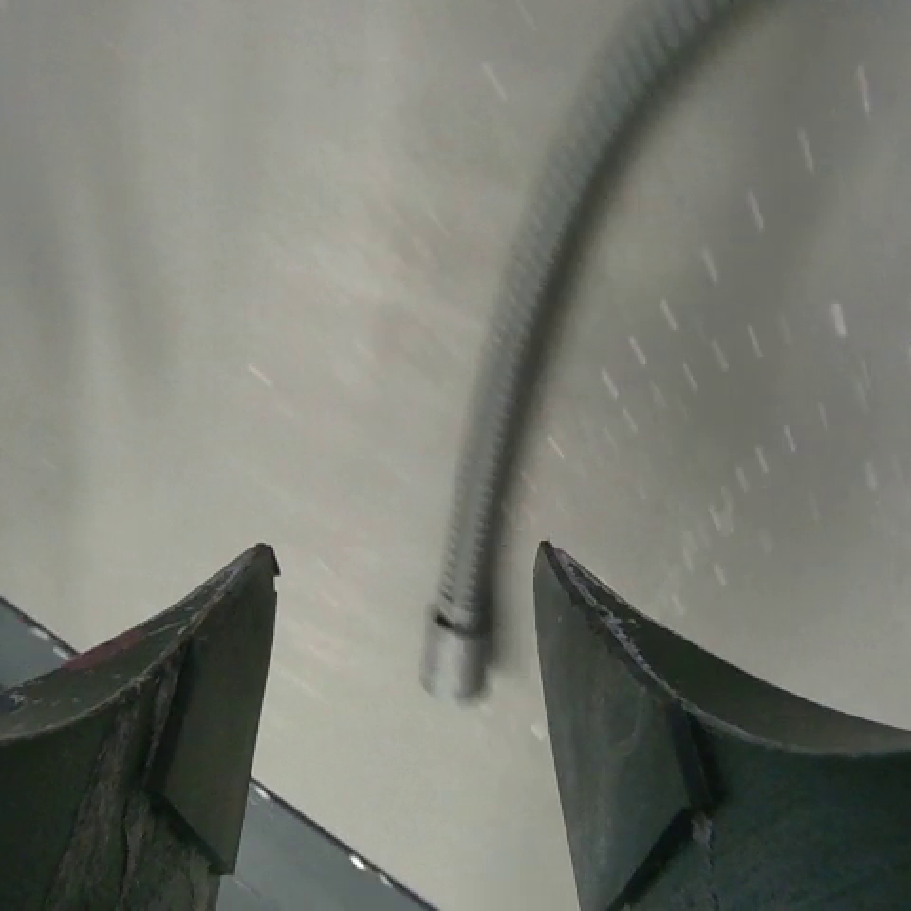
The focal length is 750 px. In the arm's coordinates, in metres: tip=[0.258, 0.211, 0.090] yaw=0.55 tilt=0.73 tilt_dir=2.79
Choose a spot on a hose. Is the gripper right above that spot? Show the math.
Hose: pixel (483, 477)
Spot straight below the gripper: (542, 456)
Error right in the picture ≈ -0.014 m
Error up in the picture ≈ -0.006 m
Picture right, in the arm's axes = (cos(yaw), sin(yaw)) = (cos(0.55), sin(0.55)) = (0.853, 0.523)
Picture up, in the arm's axes = (-sin(yaw), cos(yaw)) = (-0.523, 0.853)
Move = error right × picture right + error up × picture up = -0.014 × (0.853, 0.523) + (-0.006) × (-0.523, 0.853) = (-0.009, -0.012) m
Target = tip + move = (0.258, 0.211) + (-0.009, -0.012) = (0.249, 0.199) m
Distance to move = √((-0.009)² + (-0.012)²) = 0.015 m
Lined up (within 0.02 m)? 0.015 < 0.02, so yes
